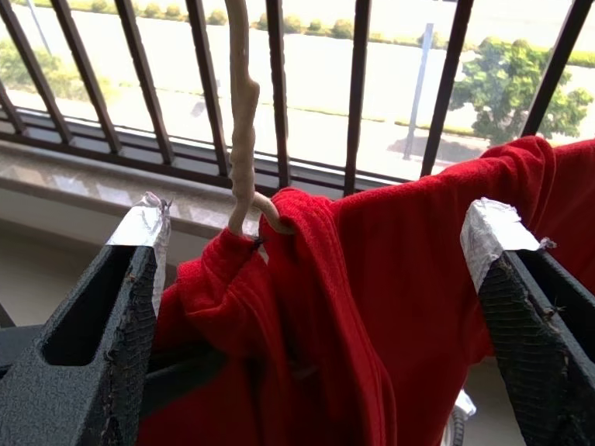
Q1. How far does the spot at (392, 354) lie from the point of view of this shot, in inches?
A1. 7.5 inches

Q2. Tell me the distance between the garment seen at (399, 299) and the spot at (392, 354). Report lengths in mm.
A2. 25 millimetres

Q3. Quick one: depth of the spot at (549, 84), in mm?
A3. 700 millimetres

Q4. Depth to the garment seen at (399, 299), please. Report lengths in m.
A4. 0.180 metres

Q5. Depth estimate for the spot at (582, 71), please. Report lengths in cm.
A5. 72.4 centimetres

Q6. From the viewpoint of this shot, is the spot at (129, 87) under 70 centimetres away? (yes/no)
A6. no

